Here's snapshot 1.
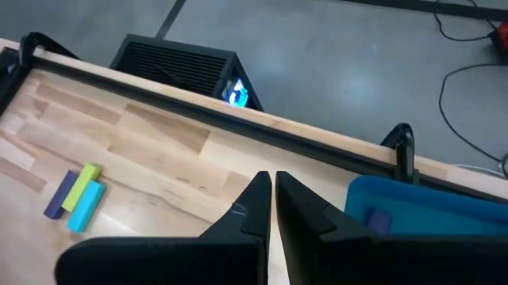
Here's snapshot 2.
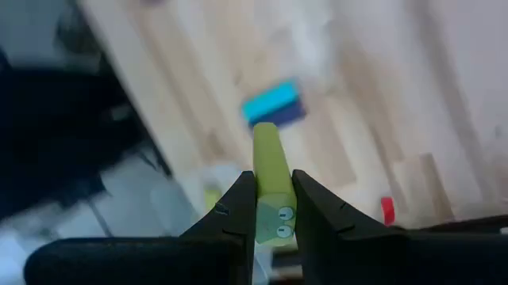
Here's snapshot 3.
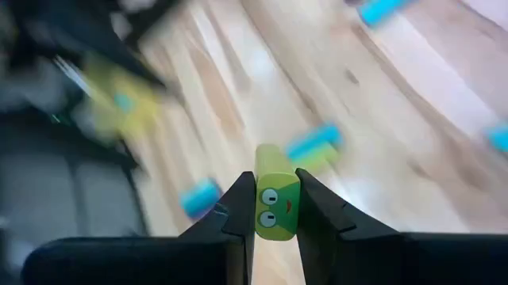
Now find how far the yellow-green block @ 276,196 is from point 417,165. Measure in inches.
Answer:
About 11 inches, straight-line.
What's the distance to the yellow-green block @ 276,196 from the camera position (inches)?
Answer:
Somewhere near 4 inches.
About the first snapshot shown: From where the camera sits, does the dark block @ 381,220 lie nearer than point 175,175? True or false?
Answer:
true
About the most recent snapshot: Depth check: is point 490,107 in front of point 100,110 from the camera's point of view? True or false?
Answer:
true
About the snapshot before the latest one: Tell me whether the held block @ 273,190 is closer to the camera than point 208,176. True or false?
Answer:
true
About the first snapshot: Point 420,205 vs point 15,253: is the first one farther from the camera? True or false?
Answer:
false
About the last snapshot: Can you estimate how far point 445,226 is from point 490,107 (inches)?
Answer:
Estimated: 5 inches.
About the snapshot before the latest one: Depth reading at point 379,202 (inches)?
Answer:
About 13 inches.
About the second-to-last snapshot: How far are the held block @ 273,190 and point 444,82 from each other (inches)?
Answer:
approx 11 inches
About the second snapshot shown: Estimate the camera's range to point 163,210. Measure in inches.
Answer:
About 65 inches from the camera.
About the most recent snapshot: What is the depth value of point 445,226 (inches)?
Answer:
11 inches or so.
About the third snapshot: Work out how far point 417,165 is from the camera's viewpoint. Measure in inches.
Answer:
That's 12 inches.
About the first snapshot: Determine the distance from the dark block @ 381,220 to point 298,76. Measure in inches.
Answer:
Approximately 45 inches.
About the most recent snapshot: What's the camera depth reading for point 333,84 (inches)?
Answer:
14 inches from the camera.
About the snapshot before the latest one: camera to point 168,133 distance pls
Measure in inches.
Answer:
I'd say 17 inches.
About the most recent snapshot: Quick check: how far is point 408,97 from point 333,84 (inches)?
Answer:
4 inches or so.
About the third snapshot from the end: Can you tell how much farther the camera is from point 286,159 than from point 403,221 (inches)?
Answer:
Point 286,159 sits 2 inches further back.
